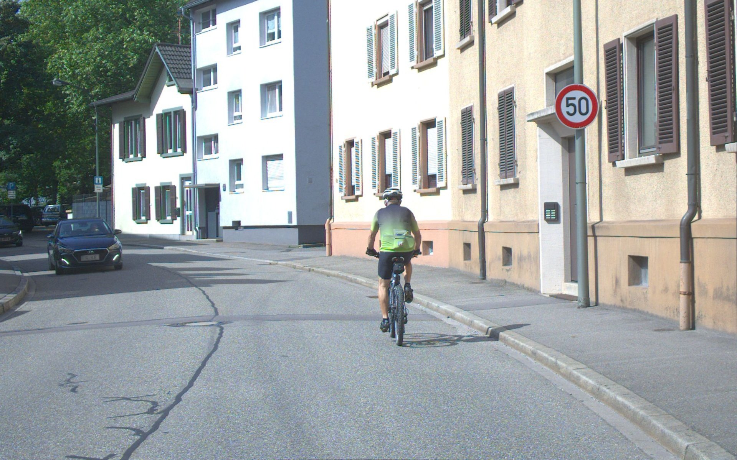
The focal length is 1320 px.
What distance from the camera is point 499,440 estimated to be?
28.6ft

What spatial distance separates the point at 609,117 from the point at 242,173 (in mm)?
37918

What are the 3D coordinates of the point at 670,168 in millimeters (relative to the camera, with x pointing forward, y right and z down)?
(15108, 3498, -646)

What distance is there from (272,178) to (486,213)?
2682 centimetres

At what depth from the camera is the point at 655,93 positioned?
52.9 feet

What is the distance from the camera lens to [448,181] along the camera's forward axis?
28.8m

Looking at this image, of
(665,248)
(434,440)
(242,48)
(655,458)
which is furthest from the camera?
(242,48)

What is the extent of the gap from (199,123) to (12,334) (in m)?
40.3

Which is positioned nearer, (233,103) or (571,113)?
(571,113)

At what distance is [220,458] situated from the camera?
8.07 m

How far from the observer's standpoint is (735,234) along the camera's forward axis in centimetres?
1288

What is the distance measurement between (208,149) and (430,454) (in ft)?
162

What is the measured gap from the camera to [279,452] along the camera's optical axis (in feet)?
27.1

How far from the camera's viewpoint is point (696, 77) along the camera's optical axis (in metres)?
14.3

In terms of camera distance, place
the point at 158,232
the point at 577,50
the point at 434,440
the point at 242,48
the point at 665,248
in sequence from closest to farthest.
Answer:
the point at 434,440, the point at 665,248, the point at 577,50, the point at 242,48, the point at 158,232

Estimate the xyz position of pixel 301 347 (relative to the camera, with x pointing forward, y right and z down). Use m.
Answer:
(14.66, -0.72, 1.35)

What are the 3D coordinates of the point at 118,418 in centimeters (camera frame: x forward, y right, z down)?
(980, -184, 143)

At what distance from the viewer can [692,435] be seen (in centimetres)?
822

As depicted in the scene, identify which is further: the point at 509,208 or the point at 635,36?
the point at 509,208

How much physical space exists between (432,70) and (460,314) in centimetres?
1239

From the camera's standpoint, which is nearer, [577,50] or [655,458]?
[655,458]

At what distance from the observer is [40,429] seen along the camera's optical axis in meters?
9.43

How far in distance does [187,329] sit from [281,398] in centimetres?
668
